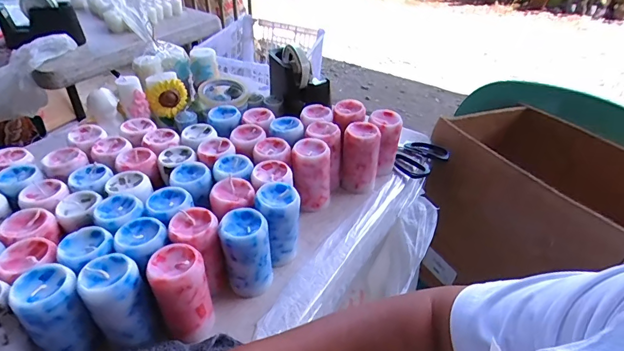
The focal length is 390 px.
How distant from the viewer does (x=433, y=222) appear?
2.013 ft

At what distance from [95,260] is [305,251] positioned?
0.240 m

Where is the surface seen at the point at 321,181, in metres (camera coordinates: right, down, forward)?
(0.013, 0.009, 0.536)

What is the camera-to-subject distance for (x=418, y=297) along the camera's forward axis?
35.8 cm

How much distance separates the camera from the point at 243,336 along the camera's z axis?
41.1cm

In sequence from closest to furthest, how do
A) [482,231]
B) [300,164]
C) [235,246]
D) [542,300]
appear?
1. [542,300]
2. [235,246]
3. [300,164]
4. [482,231]

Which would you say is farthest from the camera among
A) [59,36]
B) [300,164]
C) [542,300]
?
[59,36]

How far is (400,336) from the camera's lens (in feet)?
1.095

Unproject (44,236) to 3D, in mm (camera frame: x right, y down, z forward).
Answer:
(-276, 63, 406)

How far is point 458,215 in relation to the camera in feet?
2.240

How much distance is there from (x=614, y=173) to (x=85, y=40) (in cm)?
128.1

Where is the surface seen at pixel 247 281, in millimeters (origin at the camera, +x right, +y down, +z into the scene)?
(-70, 116, 430)

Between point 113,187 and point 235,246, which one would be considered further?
point 113,187

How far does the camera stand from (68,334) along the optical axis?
35.9cm

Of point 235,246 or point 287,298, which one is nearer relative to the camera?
point 235,246

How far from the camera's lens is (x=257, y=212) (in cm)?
42.5

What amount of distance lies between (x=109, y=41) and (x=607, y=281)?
1302mm

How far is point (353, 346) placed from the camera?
0.335m

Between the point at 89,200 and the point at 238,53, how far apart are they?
1064mm

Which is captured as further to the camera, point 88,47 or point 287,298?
point 88,47

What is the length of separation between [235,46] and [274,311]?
1175mm

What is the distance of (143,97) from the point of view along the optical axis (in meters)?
0.672

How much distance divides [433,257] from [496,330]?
50.1 cm
